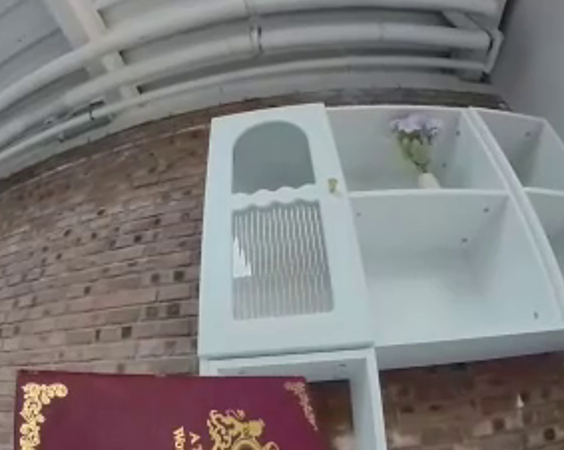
the point at (x=158, y=395) distance from lens: 0.6ft.
distant one of the point at (x=499, y=303), the point at (x=164, y=94): The point at (x=164, y=94).
the point at (x=28, y=192) z-depth: 4.6ft.
